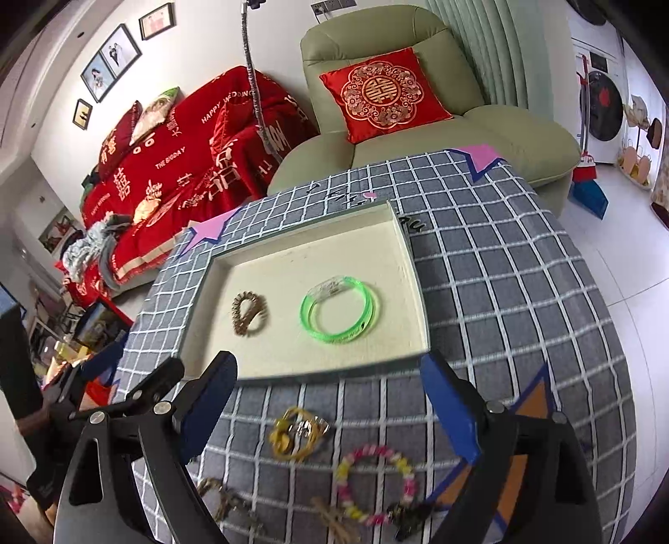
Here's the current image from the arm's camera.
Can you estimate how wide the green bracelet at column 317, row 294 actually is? 7.8 cm.
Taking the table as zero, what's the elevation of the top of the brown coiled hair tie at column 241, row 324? 2.2 cm.
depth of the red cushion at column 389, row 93 72.6 cm.
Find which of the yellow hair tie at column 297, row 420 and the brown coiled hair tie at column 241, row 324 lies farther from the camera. The brown coiled hair tie.
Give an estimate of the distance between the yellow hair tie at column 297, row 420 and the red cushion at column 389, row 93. 100.6 cm.
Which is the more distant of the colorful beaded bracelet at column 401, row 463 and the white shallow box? The white shallow box.
